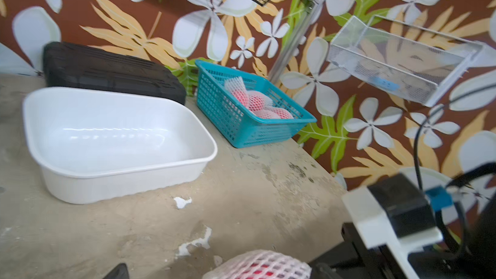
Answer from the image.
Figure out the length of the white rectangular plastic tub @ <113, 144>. around 24.9 centimeters
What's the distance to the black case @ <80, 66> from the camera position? around 33.7 centimeters
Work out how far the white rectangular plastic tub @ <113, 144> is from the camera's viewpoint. around 33.7 centimeters
